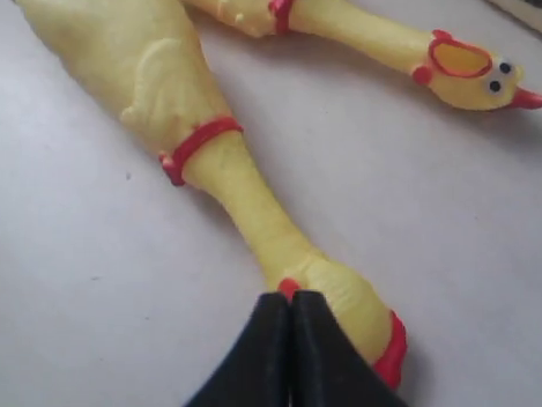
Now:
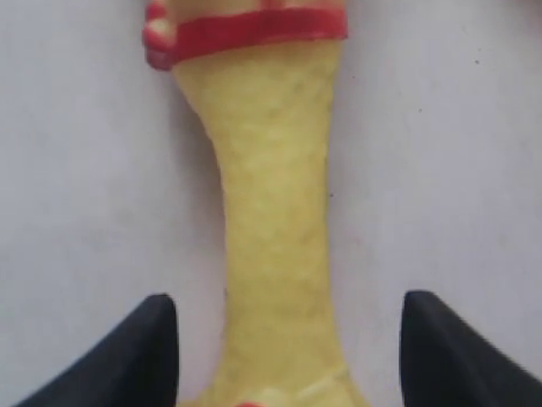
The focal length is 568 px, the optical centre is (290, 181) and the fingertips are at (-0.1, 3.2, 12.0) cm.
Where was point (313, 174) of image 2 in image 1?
[254, 180]
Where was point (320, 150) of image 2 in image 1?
[253, 170]
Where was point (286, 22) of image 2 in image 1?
[205, 131]
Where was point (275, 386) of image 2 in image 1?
[288, 268]
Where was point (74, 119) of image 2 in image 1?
[159, 232]
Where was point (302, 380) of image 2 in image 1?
[298, 261]
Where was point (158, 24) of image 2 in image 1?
[165, 160]
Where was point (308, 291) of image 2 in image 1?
[279, 225]
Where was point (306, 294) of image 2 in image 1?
[279, 227]
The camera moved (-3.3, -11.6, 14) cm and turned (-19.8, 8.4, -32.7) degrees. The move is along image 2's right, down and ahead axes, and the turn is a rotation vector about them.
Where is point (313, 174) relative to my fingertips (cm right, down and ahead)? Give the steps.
In image 1: (254, 180)
Lens distortion: small
Without the rotation = (254, 180) rotated by (19.8, -8.4, 32.7) degrees = (233, -62)
Disparity in y = -62 - 174 = -236 px
Pixels from centre = -62 - 181 = -243 px
Depth = (focal length * move down - pixels from centre * move ahead) / disparity = (568 * (-11.6) - (-243) * 14) / (-236) = (-6588.8 - (-3402)) / (-236) = -3186.8 / (-236) = 13.5 cm
Right of the camera = (x - centre x) * depth / focal length = (313 - 290) * 13.5 / 568 = 0.5 cm
Down from the camera = (y - centre y) * depth / focal length = (174 - 181) * 13.5 / 568 = -0.2 cm
Offset = (right, down, depth) - fingertips = (0.5, -0.2, 13.5) - (-0.1, 3.2, 12.0) = (0.6, -3.4, 1.5) cm
Between the fingers? no
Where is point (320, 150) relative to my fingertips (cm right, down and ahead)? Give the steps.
In image 1: (253, 170)
Lens distortion: small
Without the rotation = (253, 170) rotated by (19.8, -8.4, 32.7) degrees = (238, -73)
Disparity in y = -73 - 150 = -223 px
Pixels from centre = -73 - 181 = -254 px
Depth = (focal length * move down - pixels from centre * move ahead) / disparity = (568 * (-11.6) - (-254) * 14) / (-223) = (-6588.8 - (-3556)) / (-223) = -3032.8 / (-223) = 13.6 cm
Right of the camera = (x - centre x) * depth / focal length = (320 - 290) * 13.6 / 568 = 0.7 cm
Down from the camera = (y - centre y) * depth / focal length = (150 - 181) * 13.6 / 568 = -0.7 cm
Offset = (right, down, depth) - fingertips = (0.7, -0.7, 13.6) - (-0.1, 3.2, 12.0) = (0.8, -3.9, 1.6) cm
Between the fingers? no
